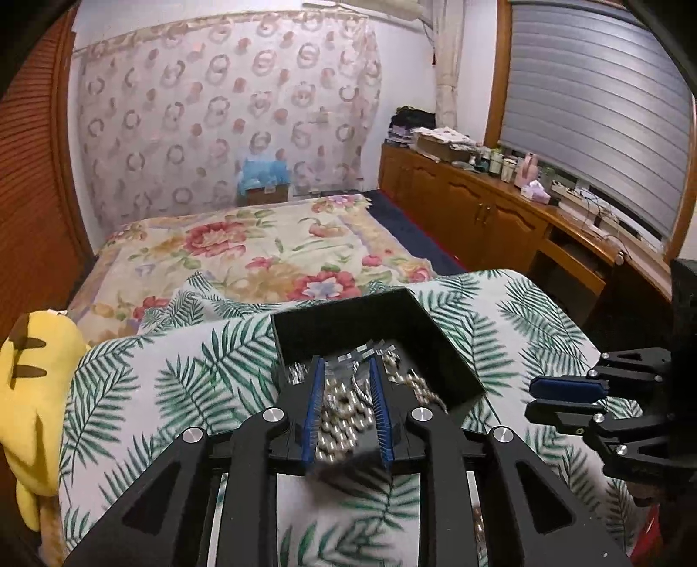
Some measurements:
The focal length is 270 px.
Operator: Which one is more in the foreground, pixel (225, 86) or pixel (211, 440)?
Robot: Pixel (211, 440).
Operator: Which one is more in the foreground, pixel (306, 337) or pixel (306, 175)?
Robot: Pixel (306, 337).
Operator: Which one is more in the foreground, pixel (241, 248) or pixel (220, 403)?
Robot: Pixel (220, 403).
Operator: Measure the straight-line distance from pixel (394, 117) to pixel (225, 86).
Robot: 1324mm.
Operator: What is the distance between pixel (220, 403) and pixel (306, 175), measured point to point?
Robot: 1986mm.
